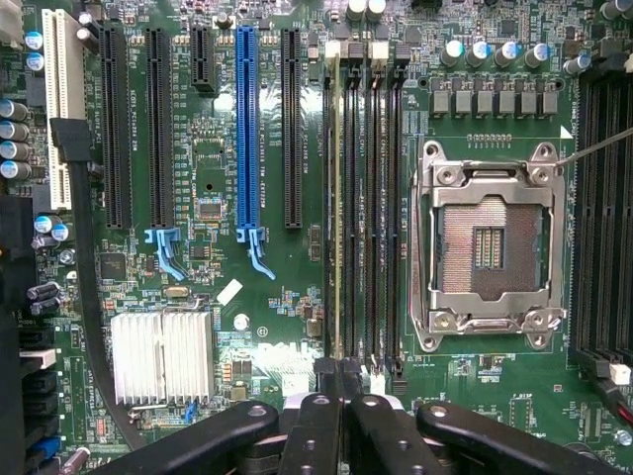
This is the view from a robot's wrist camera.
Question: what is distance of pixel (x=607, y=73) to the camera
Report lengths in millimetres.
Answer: Roughly 175 millimetres from the viewpoint.

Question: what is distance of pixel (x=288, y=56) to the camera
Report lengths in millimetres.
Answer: Roughly 178 millimetres from the viewpoint.

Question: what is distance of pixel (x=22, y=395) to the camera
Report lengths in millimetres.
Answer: Roughly 183 millimetres from the viewpoint.

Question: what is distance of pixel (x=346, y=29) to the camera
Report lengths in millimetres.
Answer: Roughly 183 millimetres from the viewpoint.

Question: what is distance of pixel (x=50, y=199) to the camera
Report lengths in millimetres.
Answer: Roughly 181 millimetres from the viewpoint.

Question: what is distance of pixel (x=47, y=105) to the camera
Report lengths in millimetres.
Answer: Roughly 167 millimetres from the viewpoint.

